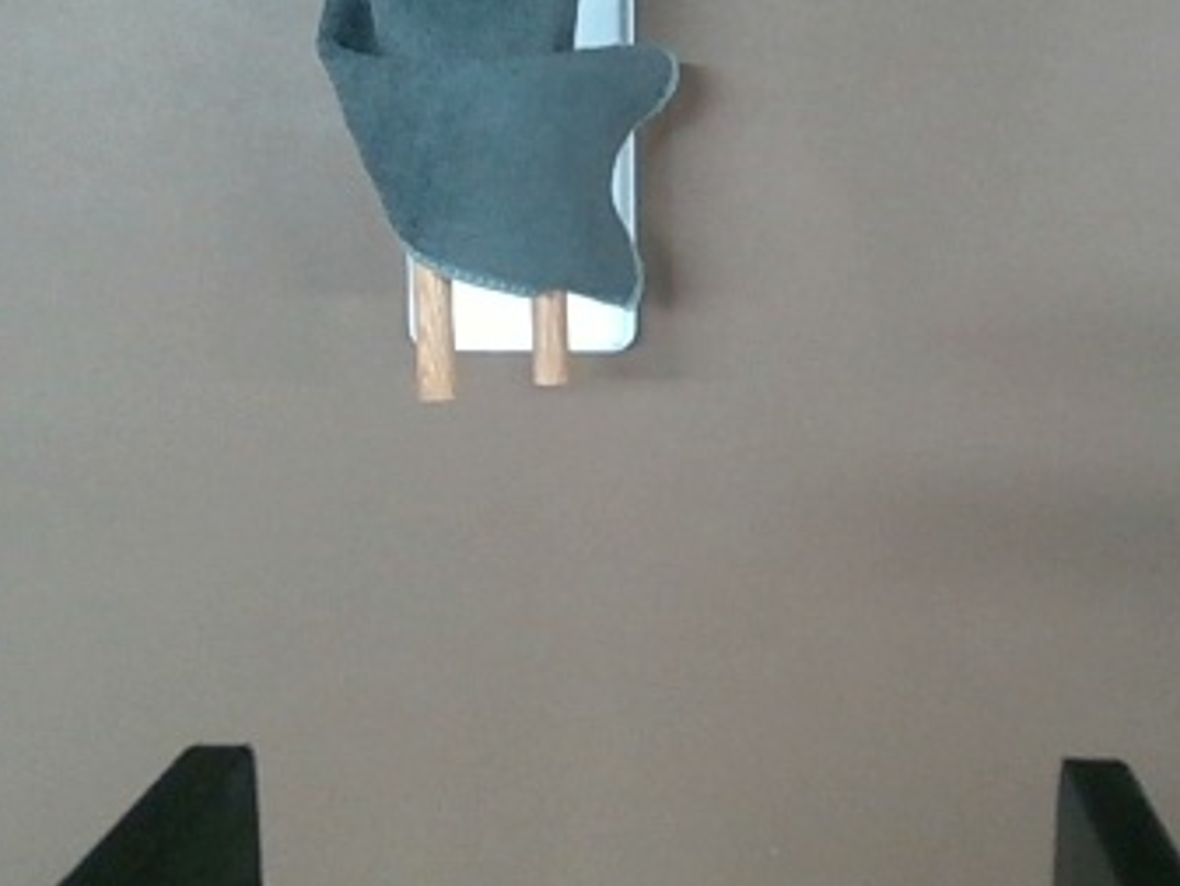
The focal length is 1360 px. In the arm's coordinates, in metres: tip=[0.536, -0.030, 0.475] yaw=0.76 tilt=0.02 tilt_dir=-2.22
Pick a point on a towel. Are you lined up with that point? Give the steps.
Towel: pixel (474, 120)
Spot straight below the gripper: (745, 362)
Offset right in the image ≈ -0.093 m
Offset up in the image ≈ 0.107 m
Image right, in the arm's axes = (cos(yaw), sin(yaw)) = (cos(0.76), sin(0.76)) = (0.725, 0.689)
Image up, in the arm's axes = (-sin(yaw), cos(yaw)) = (-0.689, 0.725)
Move = offset right × image right + offset up × image up = -0.093 × (0.725, 0.689) + 0.107 × (-0.689, 0.725) = (-0.141, 0.013) m
New position = tip + move = (0.536, -0.030) + (-0.141, 0.013) = (0.395, -0.017) m
Length of the move = √((-0.141)² + 0.013²) = 0.142 m
Lined up (within 0.02 m)? 0.142 ≥ 0.02, so no
